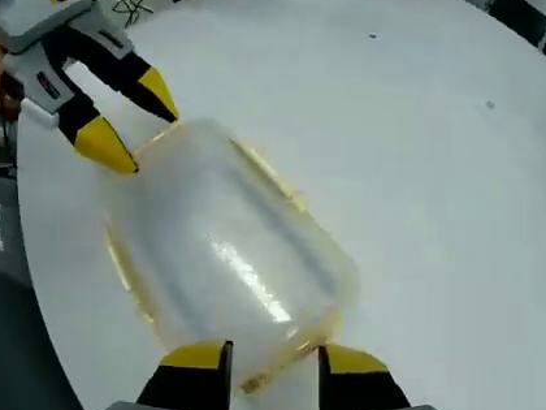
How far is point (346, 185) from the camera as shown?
24.1cm

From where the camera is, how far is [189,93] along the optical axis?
1.064ft

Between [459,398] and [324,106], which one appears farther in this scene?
[324,106]

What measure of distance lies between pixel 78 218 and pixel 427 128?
1.321ft

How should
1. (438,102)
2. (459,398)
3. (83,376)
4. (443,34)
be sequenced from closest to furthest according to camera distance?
(459,398) → (83,376) → (438,102) → (443,34)

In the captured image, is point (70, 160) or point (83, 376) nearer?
point (83, 376)

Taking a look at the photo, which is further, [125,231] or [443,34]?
[443,34]

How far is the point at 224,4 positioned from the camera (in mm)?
478

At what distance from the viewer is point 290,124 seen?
28.0cm

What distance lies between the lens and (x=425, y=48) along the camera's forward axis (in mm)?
350

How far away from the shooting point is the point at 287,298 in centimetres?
20.0

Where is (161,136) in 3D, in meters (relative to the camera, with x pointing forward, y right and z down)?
(0.292, -0.127, -0.081)

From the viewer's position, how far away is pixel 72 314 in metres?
0.20

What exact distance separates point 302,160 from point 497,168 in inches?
9.11

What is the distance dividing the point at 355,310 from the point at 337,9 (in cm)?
51.6

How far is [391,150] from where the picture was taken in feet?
0.84

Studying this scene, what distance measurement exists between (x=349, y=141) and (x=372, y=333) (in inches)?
7.09

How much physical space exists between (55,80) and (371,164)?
0.879 ft

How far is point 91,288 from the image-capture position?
8.45 inches

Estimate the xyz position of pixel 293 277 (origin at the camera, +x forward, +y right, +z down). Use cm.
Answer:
(20.7, 1.6, 5.6)

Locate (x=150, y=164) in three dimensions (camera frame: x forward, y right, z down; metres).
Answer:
(0.274, -0.131, -0.045)

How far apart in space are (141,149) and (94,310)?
182mm

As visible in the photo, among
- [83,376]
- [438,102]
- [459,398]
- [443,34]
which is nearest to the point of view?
[459,398]
